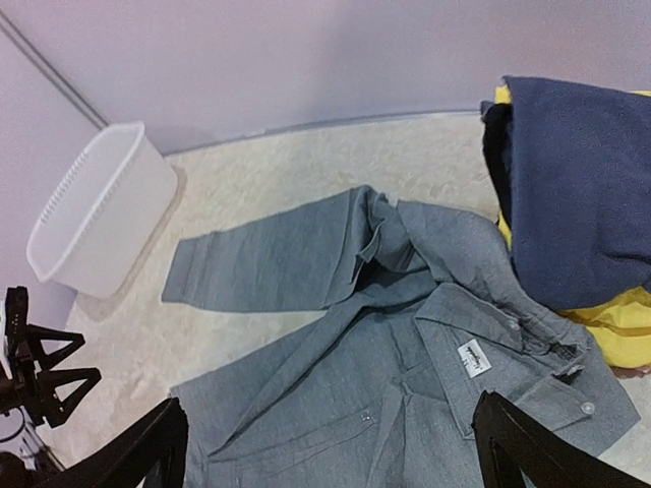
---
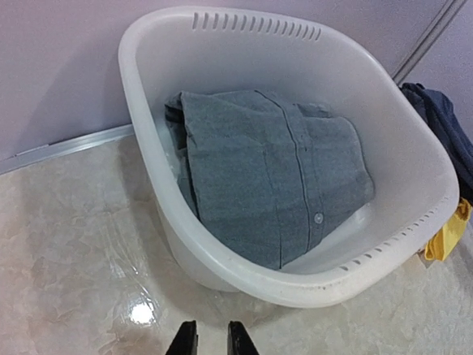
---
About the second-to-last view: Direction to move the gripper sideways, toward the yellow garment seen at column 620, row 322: right.
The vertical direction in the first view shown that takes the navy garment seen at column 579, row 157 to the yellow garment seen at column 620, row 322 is down.
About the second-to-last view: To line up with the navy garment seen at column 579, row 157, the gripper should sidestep right.
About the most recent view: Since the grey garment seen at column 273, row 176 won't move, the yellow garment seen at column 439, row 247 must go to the left in the image to meet it.
